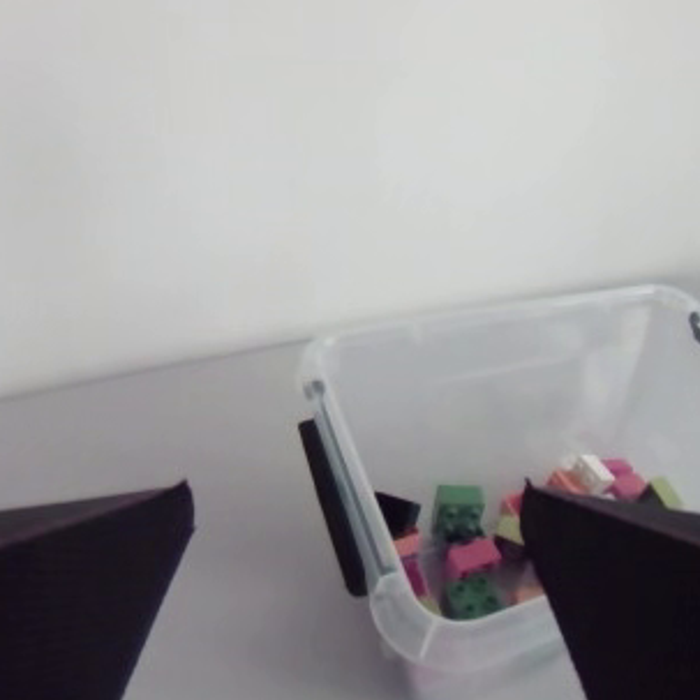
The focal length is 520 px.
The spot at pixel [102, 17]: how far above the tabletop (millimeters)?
389 millimetres

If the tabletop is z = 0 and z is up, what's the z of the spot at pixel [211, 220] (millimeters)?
162 millimetres

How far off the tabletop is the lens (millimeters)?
333 millimetres

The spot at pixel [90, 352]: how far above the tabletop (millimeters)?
33 millimetres

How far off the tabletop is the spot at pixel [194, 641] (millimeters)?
0 millimetres

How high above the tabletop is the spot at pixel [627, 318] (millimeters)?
160 millimetres

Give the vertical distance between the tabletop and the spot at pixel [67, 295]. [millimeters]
111 millimetres

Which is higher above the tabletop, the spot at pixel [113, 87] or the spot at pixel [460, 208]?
the spot at pixel [113, 87]

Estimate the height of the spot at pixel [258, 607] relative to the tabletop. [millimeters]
0 millimetres

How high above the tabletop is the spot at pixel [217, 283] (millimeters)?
88 millimetres

